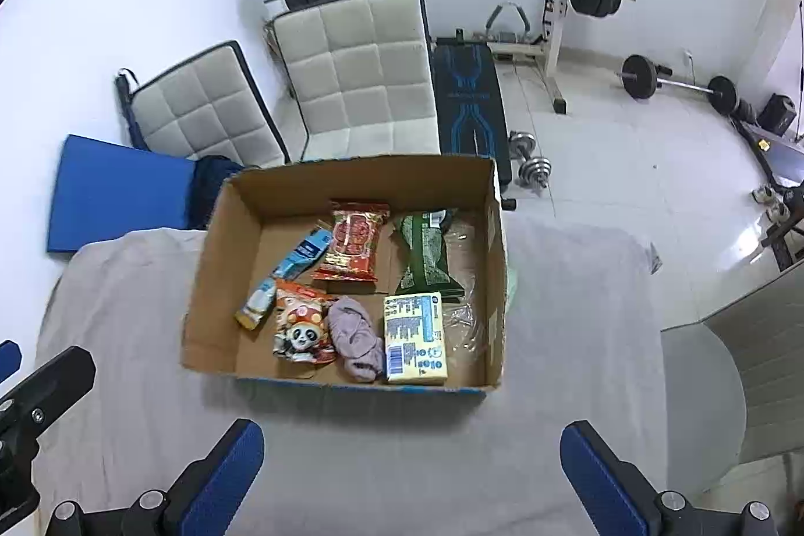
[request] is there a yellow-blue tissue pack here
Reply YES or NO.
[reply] YES
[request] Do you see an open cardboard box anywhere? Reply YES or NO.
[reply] YES
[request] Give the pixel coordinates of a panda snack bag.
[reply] (301,330)
